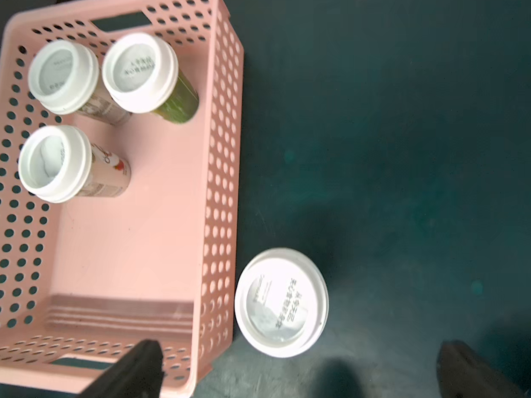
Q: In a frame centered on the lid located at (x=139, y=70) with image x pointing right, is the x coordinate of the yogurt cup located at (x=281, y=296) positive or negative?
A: positive
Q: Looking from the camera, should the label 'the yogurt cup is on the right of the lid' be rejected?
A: no
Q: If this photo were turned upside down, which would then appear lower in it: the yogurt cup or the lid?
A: the lid
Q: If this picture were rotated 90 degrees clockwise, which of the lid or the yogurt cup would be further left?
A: the yogurt cup
